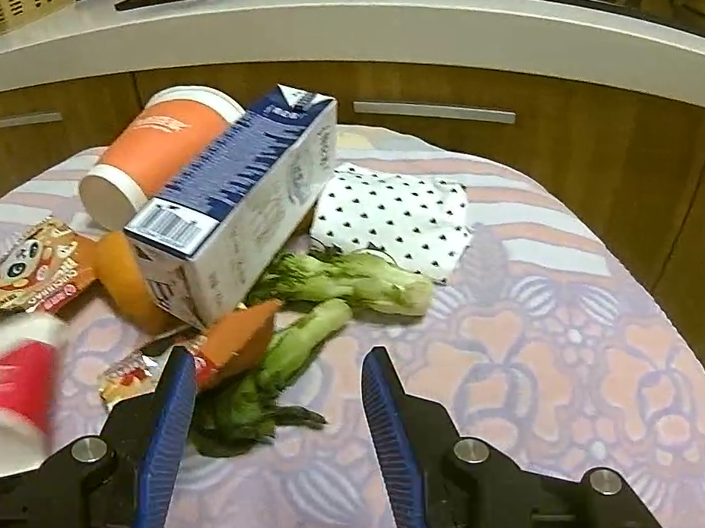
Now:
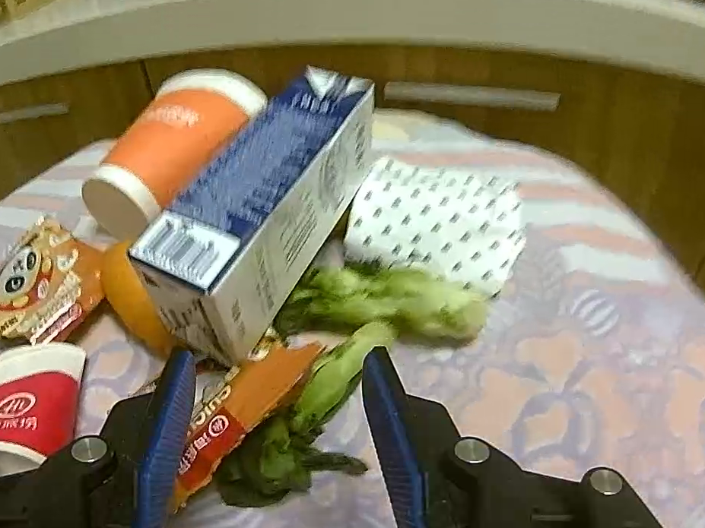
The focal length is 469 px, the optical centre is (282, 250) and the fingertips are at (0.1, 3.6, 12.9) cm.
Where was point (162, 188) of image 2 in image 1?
[150, 184]
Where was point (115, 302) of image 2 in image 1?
[107, 282]
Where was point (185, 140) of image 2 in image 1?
[172, 144]
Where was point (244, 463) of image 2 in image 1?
[217, 413]
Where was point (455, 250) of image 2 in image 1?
[407, 241]
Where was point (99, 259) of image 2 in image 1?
[93, 247]
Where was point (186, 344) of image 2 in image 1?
[171, 317]
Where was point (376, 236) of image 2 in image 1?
[338, 229]
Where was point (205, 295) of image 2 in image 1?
[188, 260]
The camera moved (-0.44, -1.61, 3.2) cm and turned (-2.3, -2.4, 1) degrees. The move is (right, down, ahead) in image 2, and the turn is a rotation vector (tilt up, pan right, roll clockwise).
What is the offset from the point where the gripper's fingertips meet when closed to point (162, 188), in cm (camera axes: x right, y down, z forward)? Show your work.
Match in image 1: (150, 184)
Lens distortion: small
Without the rotation = (150, 184) rotated by (2.3, 2.4, -1) degrees = (169, 168)
Parallax in y = 168 - 188 = -20 px
Pixels from centre = 168 - 250 = -82 px
Depth = (focal length * move down - pixels from centre * move ahead) / parallax = (469 * (-1.61) - (-82) * 3.2) / (-20) = (-755.09 - (-262.4)) / (-20) = -492.69 / (-20) = 24.6 cm
Right of the camera ≈ -6.5 cm
Down from the camera ≈ -3.4 cm
From the fingertips = (right, down, depth) - fingertips = (-6.5, -3.4, 24.6) - (0.1, 3.6, 12.9) = (-6.6, -7.0, 11.7) cm
Would closing now pinch that exact spot? no
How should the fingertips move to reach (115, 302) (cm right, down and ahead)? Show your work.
Match in image 1: (107, 282)
Lens distortion: small
Without the rotation = (107, 282) rotated by (2.3, 2.4, -1) degrees = (130, 266)
Parallax in y = 266 - 302 = -36 px
Pixels from centre = 266 - 250 = 16 px
Depth = (focal length * move down - pixels from centre * move ahead) / parallax = (469 * (-1.61) - 16 * 3.2) / (-36) = (-755.09 - 51.2) / (-36) = -806.29 / (-36) = 22.4 cm
Right of the camera ≈ -8.4 cm
Down from the camera ≈ 2.6 cm
From the fingertips = (right, down, depth) - fingertips = (-8.4, 2.6, 22.4) - (0.1, 3.6, 12.9) = (-8.5, -1.0, 9.5) cm
Would closing now pinch that exact spot? no
